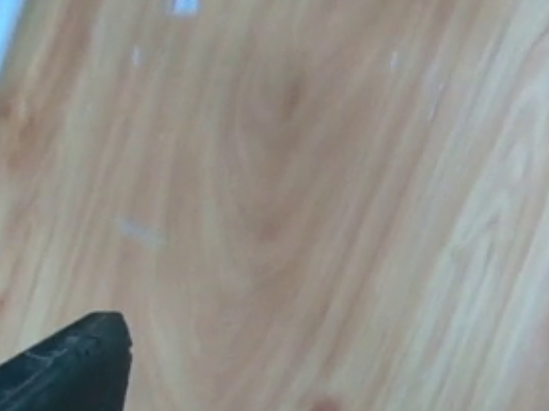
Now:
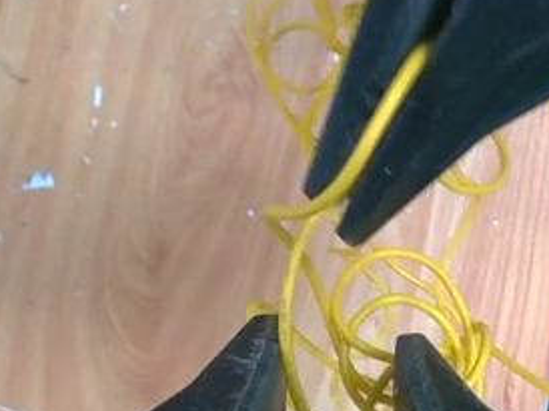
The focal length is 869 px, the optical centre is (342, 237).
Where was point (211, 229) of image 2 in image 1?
[351, 72]
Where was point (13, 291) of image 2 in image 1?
[146, 111]
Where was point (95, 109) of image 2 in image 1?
out of view
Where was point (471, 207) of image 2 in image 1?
out of view
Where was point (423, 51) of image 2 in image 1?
out of view
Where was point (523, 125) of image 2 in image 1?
out of view
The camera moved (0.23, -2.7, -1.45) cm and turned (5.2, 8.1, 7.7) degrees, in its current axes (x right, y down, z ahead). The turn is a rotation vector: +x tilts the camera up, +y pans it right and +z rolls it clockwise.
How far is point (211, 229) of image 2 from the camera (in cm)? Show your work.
Same point in image 1: (351, 72)
Lens distortion: small
Without the rotation = (351, 72) rotated by (-5.2, -8.1, -7.7) degrees = (212, 160)
Shift in y = 160 - 229 = -69 px
Pixels from centre = 160 - 237 = -77 px
Depth = (focal length × move down - pixels from centre × move ahead) / shift = (869 × (-2.7) - (-77) × (-1.45)) / (-69) = (-2346.3 - 111.65) / (-69) = -2457.95 / (-69) = 35.6 cm
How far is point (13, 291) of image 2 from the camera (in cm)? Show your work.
Same point in image 1: (146, 111)
Lens distortion: small
Without the rotation = (146, 111) rotated by (-5.2, -8.1, -7.7) degrees = (4, 224)
Shift in y = 224 - 291 = -67 px
Pixels from centre = 224 - 237 = -13 px
Depth = (focal length × move down - pixels from centre × move ahead) / shift = (869 × (-2.7) - (-13) × (-1.45)) / (-67) = (-2346.3 - 18.85) / (-67) = -2365.15 / (-67) = 35.3 cm
